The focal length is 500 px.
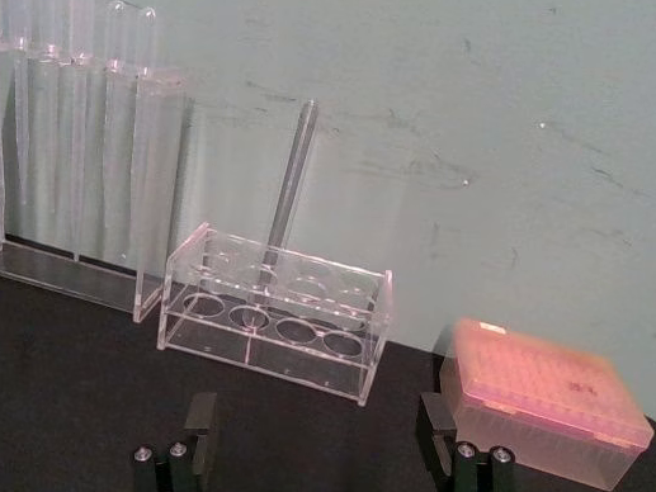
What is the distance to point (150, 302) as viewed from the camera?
38.8cm

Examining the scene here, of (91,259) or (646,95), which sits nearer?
(646,95)

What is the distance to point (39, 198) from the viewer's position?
1.394 feet

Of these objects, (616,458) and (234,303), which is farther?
(234,303)

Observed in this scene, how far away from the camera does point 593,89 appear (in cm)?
34.3

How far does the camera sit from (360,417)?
1.116ft

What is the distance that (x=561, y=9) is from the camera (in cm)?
32.7

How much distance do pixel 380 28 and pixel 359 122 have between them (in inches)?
2.54

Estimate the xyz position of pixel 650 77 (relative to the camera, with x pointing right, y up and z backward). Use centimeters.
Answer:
(20.8, 10.9, -33.6)

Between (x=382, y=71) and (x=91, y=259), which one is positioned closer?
(x=382, y=71)

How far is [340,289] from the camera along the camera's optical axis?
16.25 inches

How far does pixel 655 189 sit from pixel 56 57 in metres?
0.421

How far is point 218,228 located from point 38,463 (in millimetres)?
223

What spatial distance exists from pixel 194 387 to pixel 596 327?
12.42 inches

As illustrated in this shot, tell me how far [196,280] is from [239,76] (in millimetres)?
165

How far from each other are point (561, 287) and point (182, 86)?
0.324 m

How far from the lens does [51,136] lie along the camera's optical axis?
1.303ft

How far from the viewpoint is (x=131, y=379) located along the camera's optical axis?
12.46 inches

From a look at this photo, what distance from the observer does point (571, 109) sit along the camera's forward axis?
34.9 centimetres

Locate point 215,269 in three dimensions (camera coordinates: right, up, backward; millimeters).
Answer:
(-94, -19, -409)

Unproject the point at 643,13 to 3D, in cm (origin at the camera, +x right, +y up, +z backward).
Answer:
(19.6, 14.5, -32.3)
